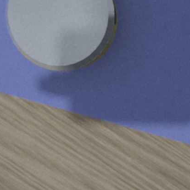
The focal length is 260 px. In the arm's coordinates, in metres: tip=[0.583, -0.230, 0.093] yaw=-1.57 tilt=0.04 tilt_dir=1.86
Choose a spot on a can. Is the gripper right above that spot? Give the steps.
Can: pixel (61, 19)
Going straight down, the gripper lands at: (124, 114)
Offset right in the picture ≈ -0.045 m
Offset up in the picture ≈ 0.081 m
Picture right, in the arm's axes = (cos(yaw), sin(yaw)) = (cos(-1.57), sin(-1.57)) = (0.001, -1.000)
Picture up, in the arm's axes = (-sin(yaw), cos(yaw)) = (1.000, 0.001)
Move = offset right * picture right + offset up * picture up = -0.045 * (0.001, -1.000) + 0.081 * (1.000, 0.001) = (0.081, 0.045) m
Goal = tip + move = (0.583, -0.230) + (0.081, 0.045) = (0.664, -0.185) m
Distance to move = sqrt(0.081^2 + 0.045^2) = 0.093 m
Lined up (within 0.02 m)? 0.093 >= 0.02, so no
